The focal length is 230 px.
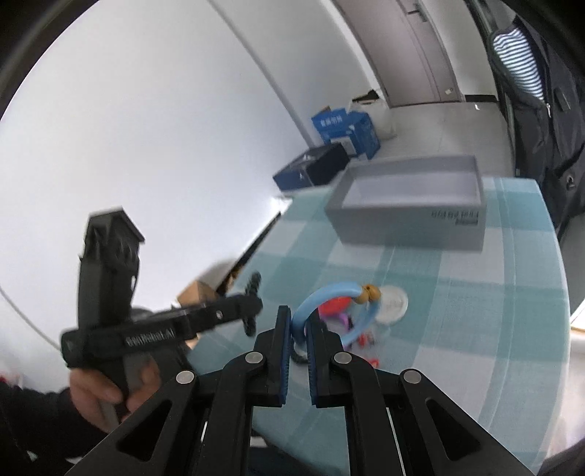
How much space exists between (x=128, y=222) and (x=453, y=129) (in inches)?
70.33

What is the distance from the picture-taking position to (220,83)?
0.858 meters

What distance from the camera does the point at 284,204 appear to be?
3.805 feet

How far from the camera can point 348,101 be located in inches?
61.97

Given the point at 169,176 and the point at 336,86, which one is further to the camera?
the point at 336,86

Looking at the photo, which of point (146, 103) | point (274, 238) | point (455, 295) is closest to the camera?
point (455, 295)

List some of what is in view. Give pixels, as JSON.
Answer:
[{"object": "light blue ring bracelet", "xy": [331, 311]}]

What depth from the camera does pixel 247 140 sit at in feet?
3.440

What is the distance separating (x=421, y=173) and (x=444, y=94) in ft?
7.482

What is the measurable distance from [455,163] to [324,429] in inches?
12.60

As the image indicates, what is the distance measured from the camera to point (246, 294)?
0.182m

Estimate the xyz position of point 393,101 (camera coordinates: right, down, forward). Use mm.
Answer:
(1026, -1650, 1874)

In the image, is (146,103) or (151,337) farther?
(146,103)

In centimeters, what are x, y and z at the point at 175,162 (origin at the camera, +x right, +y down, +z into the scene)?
(-55.3, -41.1, 84.1)

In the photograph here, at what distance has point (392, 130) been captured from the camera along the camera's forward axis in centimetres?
138.0

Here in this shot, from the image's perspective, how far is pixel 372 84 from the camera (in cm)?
180.3

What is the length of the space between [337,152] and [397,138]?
2.143 feet

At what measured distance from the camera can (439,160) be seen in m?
0.222
